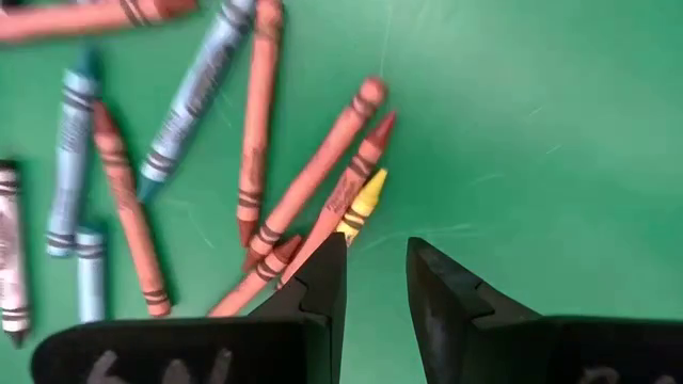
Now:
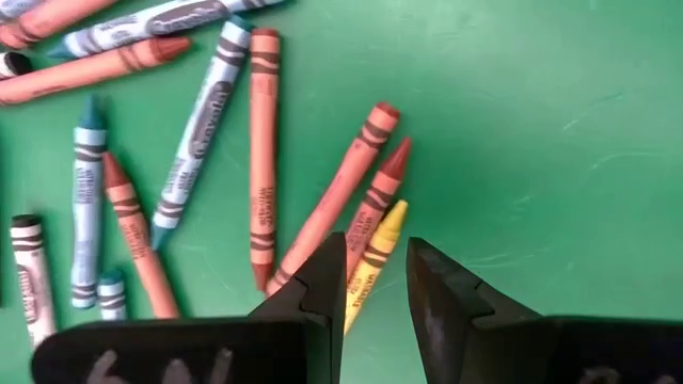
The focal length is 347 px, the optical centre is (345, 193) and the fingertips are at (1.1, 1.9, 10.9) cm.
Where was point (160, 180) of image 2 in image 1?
[152, 135]
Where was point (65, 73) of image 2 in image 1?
[64, 17]
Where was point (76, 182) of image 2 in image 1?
[63, 130]
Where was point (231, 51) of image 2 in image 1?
[235, 15]
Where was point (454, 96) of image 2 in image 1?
[435, 78]
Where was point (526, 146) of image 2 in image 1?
[494, 129]
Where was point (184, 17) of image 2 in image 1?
out of view
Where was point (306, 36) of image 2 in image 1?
[307, 9]
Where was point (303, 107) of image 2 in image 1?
[299, 76]
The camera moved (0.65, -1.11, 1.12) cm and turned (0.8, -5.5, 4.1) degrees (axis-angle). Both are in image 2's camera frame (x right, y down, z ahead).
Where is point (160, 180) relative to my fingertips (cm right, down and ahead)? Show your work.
In image 1: (152, 135)
Lens distortion: small
Corrected for the turn = (152, 135) rotated by (-0.8, 5.5, -4.1) degrees = (191, 155)
Parallax in x = 191 − 160 = 31 px
Pixels from centre = 191 − 345 = -154 px
Depth = (focal length × move right − pixels from centre × move ahead) ÷ parallax = (347 × 0.65 − (-154) × 1.12) ÷ 31 = (225.55 − (-172.48)) ÷ 31 = 398.03 ÷ 31 = 12.8 cm
Right of the camera = (x − centre x) × depth ÷ focal length = (160 − 345) × 12.8 ÷ 347 = -6.8 cm
Down from the camera = (y − centre y) × depth ÷ focal length = (180 − 193) × 12.8 ÷ 347 = -0.5 cm
Offset = (right, down, depth) − fingertips = (-6.8, -0.5, 12.8) − (1.1, 1.9, 10.9) = (-7.9, -2.4, 1.9) cm
Would closing now pinch that exact spot? no
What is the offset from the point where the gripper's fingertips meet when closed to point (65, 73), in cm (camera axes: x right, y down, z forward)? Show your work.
In image 1: (64, 17)
Lens distortion: small
Corrected for the turn = (64, 17) rotated by (-0.8, 5.5, -4.1) degrees = (106, 53)
Parallax in x = 106 − 65 = 41 px
Pixels from centre = 106 − 345 = -239 px
Depth = (focal length × move right − pixels from centre × move ahead) ÷ parallax = (347 × 0.65 − (-239) × 1.12) ÷ 41 = (225.55 − (-267.68)) ÷ 41 = 493.23 ÷ 41 = 12.0 cm
Right of the camera = (x − centre x) × depth ÷ focal length = (65 − 345) × 12.0 ÷ 347 = -9.7 cm
Down from the camera = (y − centre y) × depth ÷ focal length = (73 − 193) × 12.0 ÷ 347 = -4.1 cm
Offset = (right, down, depth) − fingertips = (-9.7, -4.1, 12.0) − (1.1, 1.9, 10.9) = (-10.8, -6.0, 1.1) cm
Would closing now pinch that exact spot? no
